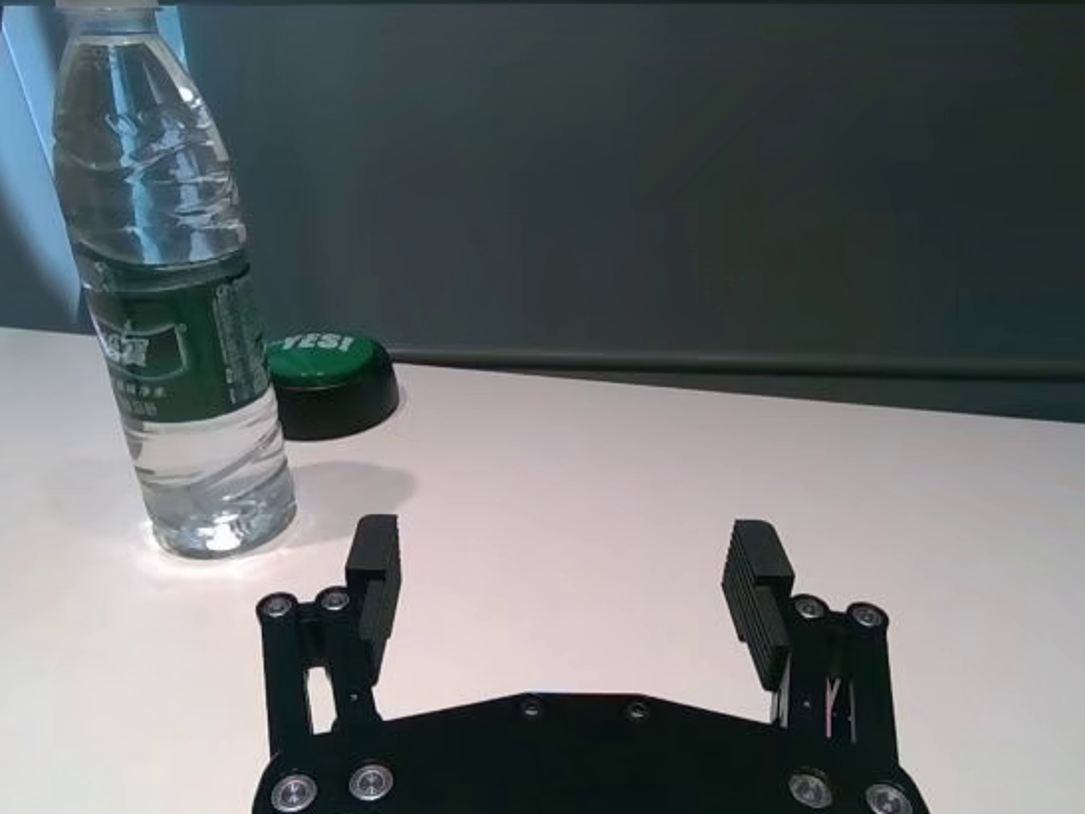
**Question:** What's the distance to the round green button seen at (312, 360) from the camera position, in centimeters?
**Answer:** 42.7 cm

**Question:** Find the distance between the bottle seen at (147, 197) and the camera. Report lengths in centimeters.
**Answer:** 25.9 cm

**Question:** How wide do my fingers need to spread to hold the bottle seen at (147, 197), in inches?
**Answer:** 2.3 in

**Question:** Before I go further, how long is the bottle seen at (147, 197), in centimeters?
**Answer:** 20.3 cm

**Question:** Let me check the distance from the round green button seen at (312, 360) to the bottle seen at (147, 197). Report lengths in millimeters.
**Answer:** 172 mm

